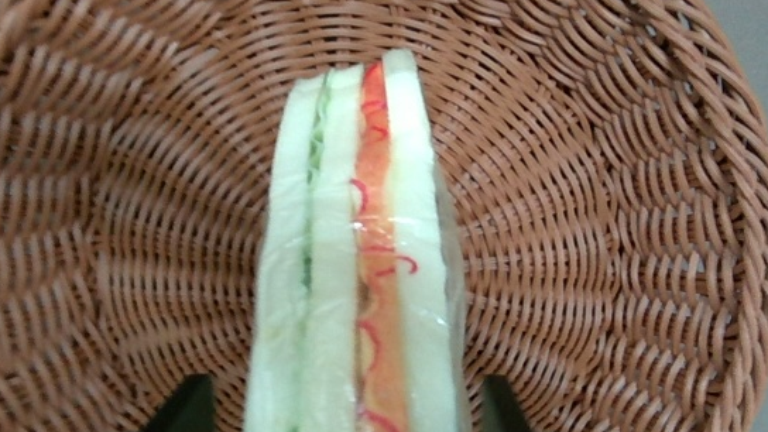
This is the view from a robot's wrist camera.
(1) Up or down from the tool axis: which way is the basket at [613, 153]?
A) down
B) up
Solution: B
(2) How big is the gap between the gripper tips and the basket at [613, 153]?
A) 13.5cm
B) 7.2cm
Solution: A
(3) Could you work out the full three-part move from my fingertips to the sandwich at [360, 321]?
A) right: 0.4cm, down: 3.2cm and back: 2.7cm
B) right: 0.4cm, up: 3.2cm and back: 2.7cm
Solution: B
